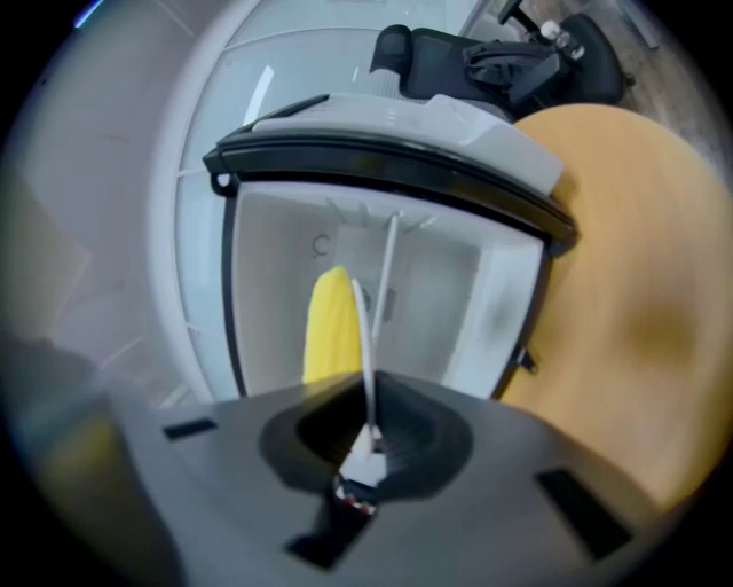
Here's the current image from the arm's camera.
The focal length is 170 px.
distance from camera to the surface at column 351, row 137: 0.116 meters.
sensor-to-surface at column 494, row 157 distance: 0.127 meters.
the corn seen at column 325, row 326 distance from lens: 0.131 meters.
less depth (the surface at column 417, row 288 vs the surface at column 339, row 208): The surface at column 339, row 208.
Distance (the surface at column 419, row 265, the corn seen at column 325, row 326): 0.304 meters.
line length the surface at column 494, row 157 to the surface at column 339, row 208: 0.185 meters.
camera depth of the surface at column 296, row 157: 0.126 meters.
